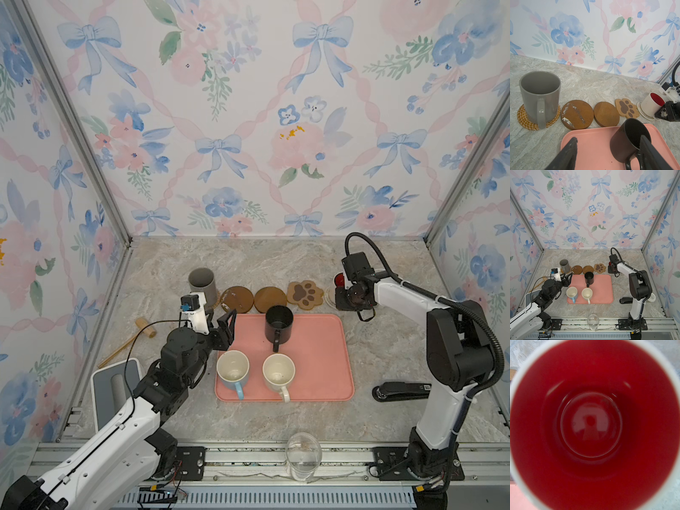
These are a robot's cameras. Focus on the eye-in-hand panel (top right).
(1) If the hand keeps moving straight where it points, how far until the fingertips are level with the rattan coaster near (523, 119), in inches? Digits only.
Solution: 5.4
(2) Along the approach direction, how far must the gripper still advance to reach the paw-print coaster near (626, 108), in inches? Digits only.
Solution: 11.4
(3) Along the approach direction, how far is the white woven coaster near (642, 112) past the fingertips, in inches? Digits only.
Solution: 11.7
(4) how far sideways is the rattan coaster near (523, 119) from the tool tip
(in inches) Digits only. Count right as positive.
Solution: -8.8
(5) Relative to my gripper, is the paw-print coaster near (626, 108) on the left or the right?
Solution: right
